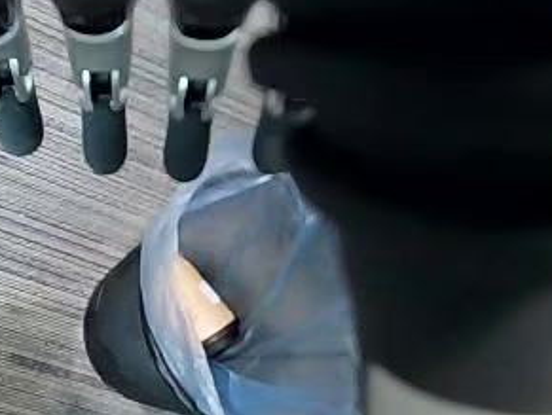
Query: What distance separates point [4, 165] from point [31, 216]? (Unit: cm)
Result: About 5.9 cm.
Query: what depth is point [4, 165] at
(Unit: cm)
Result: About 59.1 cm.
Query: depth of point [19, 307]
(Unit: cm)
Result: About 56.7 cm.
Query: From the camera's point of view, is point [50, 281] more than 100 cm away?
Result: Nope.
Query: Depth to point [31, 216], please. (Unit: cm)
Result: About 59.3 cm.
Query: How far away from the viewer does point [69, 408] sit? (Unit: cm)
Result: About 57.0 cm.
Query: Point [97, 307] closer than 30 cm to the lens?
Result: Nope.
